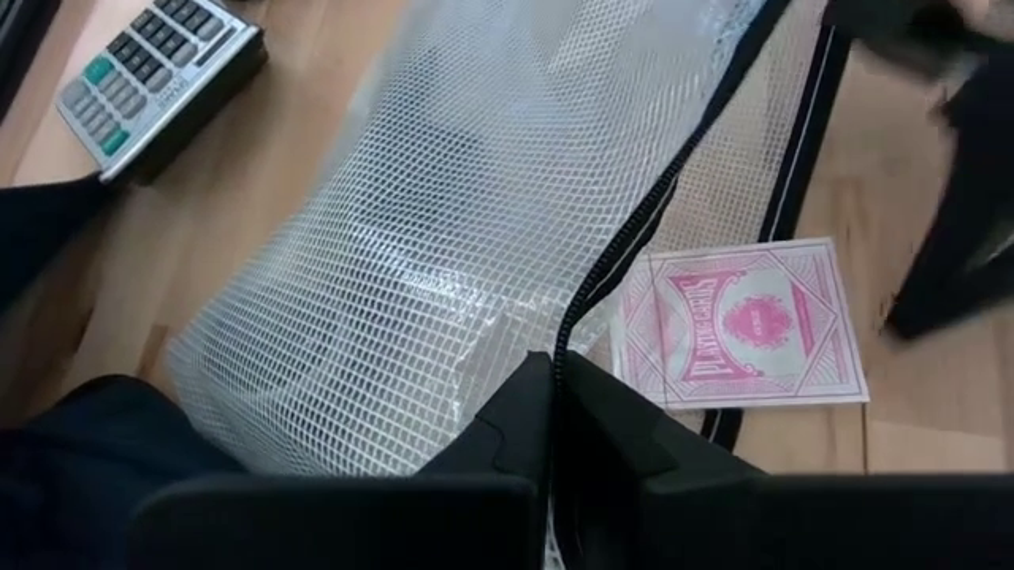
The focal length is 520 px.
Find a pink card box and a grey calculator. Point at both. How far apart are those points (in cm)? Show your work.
Pink card box: at (731, 331), depth ≈ 22.1 cm
Grey calculator: at (152, 87), depth ≈ 30.6 cm
Offset in the image plane ≈ 34.1 cm
Depth offset = 30.6 − 22.1 = 8.5 cm
Distance = √(offset in the image plane² + depth offset²) = √(34.1² + 8.5²) = 35.1 cm
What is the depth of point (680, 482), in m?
0.055
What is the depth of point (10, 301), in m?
0.303
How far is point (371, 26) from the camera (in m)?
0.317
